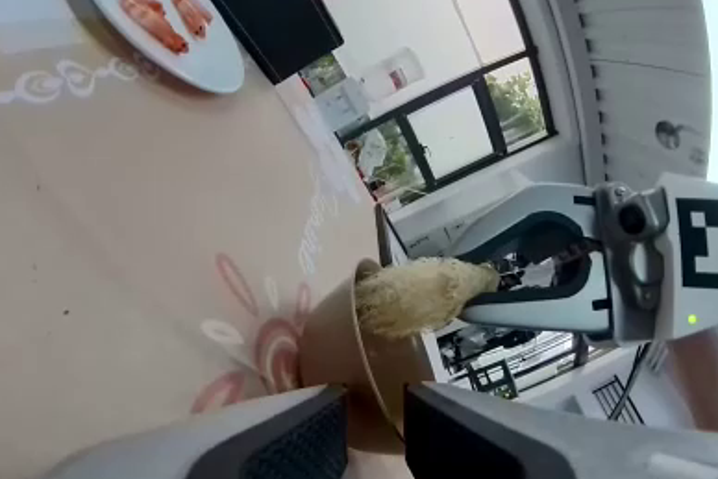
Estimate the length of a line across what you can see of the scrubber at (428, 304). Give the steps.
True size ≈ 4.1 cm
Edges: (420, 258), (434, 330)
Size in pixels = sqrt((434 - 420)^2 + (330 - 258)^2) = 73 px
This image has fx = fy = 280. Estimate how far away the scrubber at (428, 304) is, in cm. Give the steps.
Distance = focal length * true size / size in pixels = 280 * 4.1 / 73 = 15.7 cm
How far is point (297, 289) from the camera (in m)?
0.172
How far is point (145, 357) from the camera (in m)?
0.070
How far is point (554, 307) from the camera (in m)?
0.149
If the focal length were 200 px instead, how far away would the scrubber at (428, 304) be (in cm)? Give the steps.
Distance = focal length * true size / size in pixels = 200 * 4.1 / 73 = 11.2 cm
